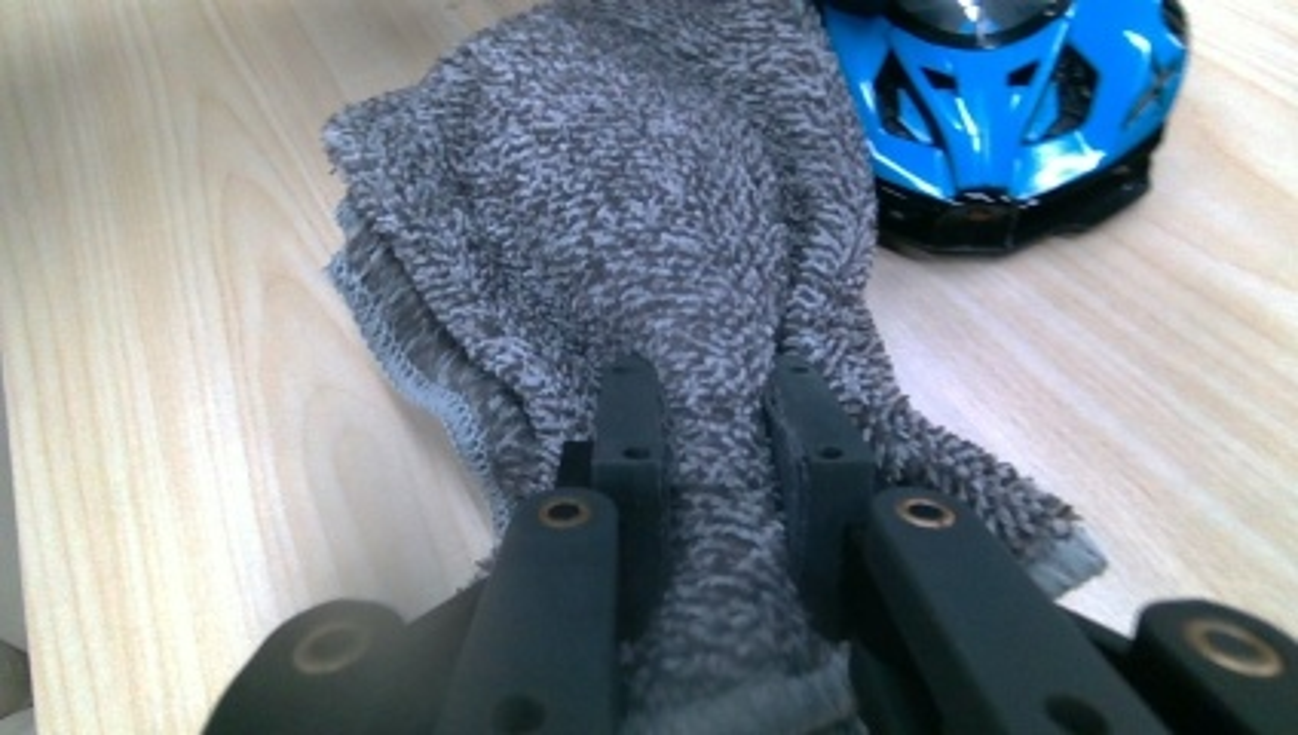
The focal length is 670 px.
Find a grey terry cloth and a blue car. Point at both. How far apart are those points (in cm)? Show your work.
Grey terry cloth: pixel (607, 206), depth: about 10.4 cm
Blue car: pixel (1014, 90), depth: about 11.9 cm
Difference across the image: about 7.7 cm
Depth difference = 11.9 - 10.4 = 1.5 cm
Total distance = sqrt(difference across the image^2 + depth difference^2) = sqrt(7.7^2 + 1.5^2) = 7.8 cm
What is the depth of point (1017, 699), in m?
0.05
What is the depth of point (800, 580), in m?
0.07
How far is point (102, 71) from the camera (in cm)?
22.1
